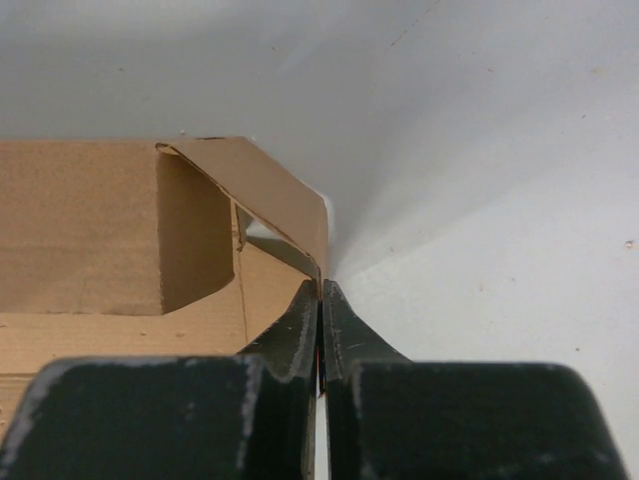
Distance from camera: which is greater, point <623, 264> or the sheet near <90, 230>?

point <623, 264>

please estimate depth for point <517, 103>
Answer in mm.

approximately 191 mm

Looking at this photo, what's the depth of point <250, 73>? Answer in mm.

approximately 191 mm

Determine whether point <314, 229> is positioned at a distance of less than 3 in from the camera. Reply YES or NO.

NO

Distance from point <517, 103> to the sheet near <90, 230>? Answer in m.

approximately 0.191 m

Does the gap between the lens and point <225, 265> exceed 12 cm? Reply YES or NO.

YES

